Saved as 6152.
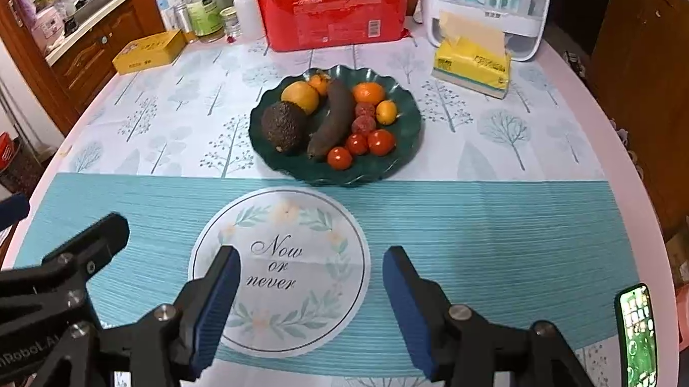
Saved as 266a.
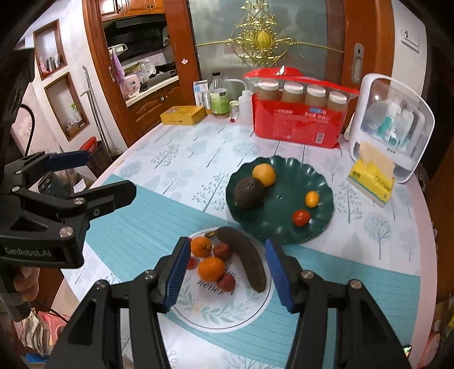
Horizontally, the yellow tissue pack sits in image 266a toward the right.
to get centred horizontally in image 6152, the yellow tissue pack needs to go right.
